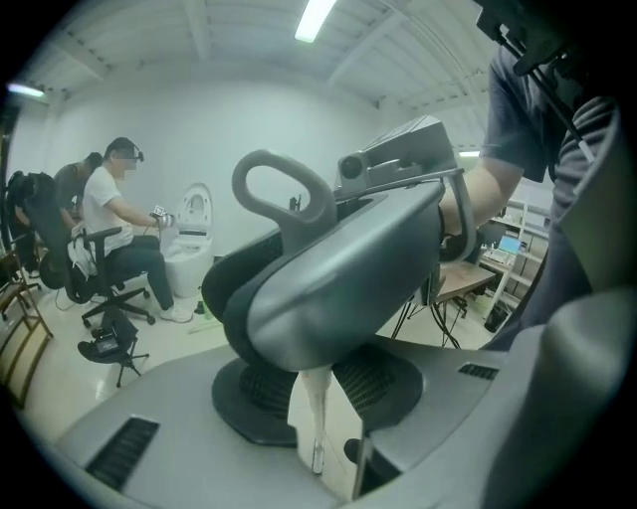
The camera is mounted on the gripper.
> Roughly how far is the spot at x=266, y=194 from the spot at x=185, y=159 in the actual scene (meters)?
It comes to 1.09 m.
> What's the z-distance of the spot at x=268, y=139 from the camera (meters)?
It's about 1.53 m away.
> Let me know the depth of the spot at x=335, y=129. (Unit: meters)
Close to 1.74 m.
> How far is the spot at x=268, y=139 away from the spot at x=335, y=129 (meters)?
Estimated: 0.94 m.
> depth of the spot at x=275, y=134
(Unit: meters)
Its depth is about 1.54 m.
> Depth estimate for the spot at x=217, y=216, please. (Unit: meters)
1.62 m or so.
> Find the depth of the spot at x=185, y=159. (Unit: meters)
It's about 1.27 m away.
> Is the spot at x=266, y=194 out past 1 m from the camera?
yes
